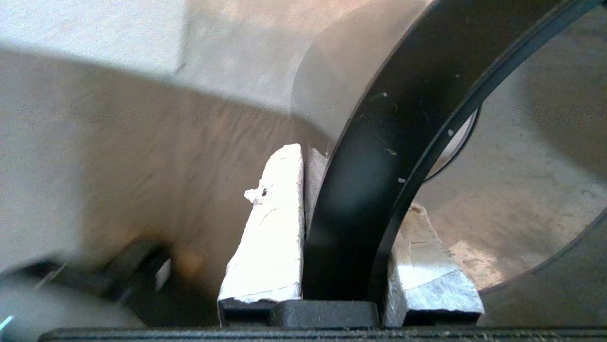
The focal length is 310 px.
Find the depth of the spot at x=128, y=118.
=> approximately 71.0 centimeters
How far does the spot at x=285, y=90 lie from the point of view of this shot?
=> approximately 61.3 centimeters
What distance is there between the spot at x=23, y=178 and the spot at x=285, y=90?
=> approximately 75.2 centimeters
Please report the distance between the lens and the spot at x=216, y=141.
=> approximately 67.3 centimeters
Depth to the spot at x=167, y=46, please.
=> approximately 66.0 centimeters
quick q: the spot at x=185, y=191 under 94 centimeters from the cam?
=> yes
